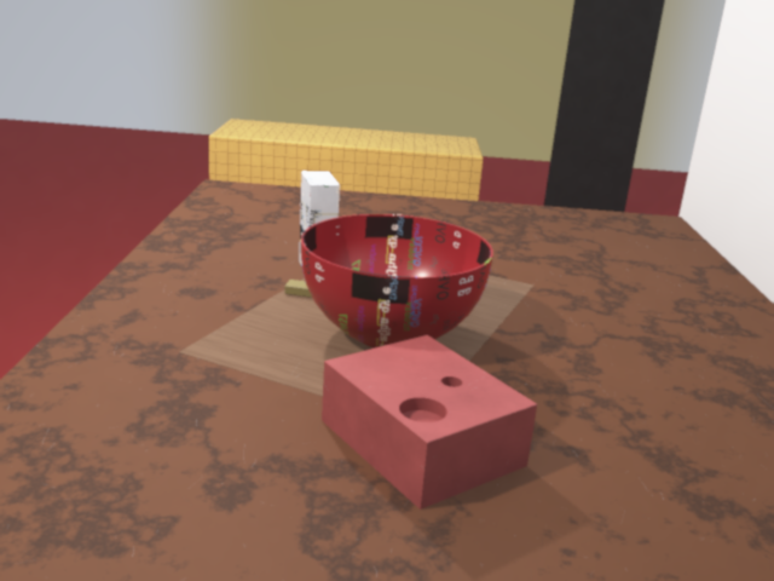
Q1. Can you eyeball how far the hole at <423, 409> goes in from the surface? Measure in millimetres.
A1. Roughly 12 millimeters

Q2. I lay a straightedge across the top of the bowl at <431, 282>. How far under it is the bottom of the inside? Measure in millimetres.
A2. Roughly 108 millimeters

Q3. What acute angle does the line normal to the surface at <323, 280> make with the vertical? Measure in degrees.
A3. Roughly 84°

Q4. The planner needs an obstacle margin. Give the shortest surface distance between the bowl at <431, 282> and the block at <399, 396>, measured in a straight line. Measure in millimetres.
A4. Roughly 28 millimeters

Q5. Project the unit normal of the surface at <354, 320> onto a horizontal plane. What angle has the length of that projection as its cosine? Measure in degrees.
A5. Roughly 28°

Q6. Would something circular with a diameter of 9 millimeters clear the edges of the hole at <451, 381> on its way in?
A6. Yes

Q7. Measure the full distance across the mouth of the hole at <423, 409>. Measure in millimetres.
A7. Roughly 38 millimeters

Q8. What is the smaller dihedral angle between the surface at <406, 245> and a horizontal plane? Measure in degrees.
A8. Roughly 77°

